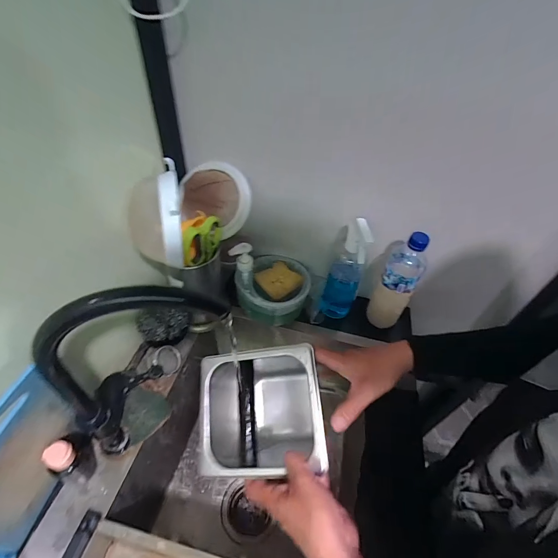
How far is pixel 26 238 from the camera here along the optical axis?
381 mm

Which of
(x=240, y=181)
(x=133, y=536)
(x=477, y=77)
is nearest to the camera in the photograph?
(x=477, y=77)

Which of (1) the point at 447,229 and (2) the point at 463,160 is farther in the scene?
(1) the point at 447,229

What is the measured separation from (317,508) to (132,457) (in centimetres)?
29.3

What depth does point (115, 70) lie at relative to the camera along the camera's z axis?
41.4 centimetres

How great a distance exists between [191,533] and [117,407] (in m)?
0.32

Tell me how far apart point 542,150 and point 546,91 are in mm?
96

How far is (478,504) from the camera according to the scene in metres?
0.32

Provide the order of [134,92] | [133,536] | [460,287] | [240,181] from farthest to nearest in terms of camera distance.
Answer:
1. [460,287]
2. [240,181]
3. [134,92]
4. [133,536]

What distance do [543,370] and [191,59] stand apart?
0.56m

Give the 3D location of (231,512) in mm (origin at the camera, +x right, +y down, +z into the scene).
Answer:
(-90, 444, 585)

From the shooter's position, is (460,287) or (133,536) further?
(460,287)

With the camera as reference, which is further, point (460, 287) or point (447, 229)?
point (460, 287)

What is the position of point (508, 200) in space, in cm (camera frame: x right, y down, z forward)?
(38.0, -13.0, 51.2)

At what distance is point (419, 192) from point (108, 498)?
0.65 m

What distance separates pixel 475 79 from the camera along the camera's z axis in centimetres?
34.4

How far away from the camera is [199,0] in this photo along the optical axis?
354 mm

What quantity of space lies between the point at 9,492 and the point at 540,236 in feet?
2.76

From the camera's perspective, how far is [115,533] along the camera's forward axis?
0.40 m

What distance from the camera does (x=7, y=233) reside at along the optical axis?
0.37m

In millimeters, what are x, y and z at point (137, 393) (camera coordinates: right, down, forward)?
(-223, 180, 485)

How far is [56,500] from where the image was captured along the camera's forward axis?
1.302ft

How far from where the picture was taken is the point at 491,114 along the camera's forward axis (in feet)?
1.29
